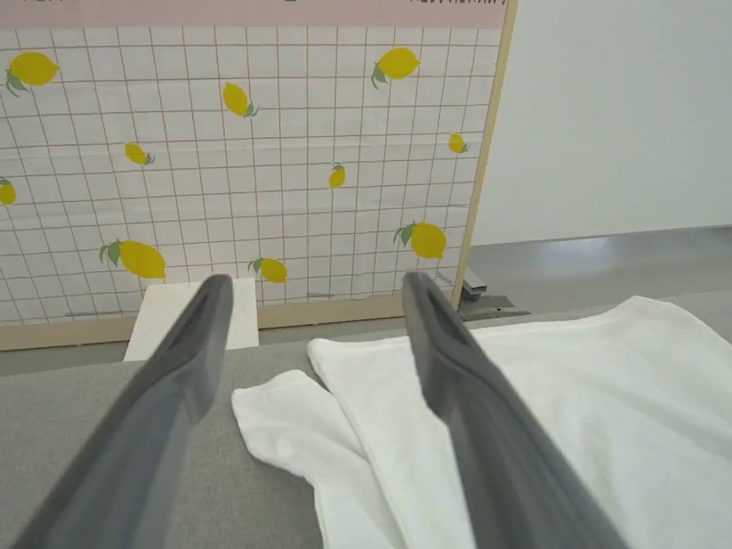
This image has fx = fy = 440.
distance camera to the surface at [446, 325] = 10 centimeters
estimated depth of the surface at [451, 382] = 8 centimeters
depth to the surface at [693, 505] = 30 centimeters
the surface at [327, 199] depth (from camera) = 85 centimeters
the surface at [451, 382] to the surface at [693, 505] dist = 31 centimeters
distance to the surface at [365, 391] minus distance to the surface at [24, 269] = -39 centimeters
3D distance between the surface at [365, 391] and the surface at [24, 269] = 77 centimeters
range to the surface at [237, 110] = 72 centimeters
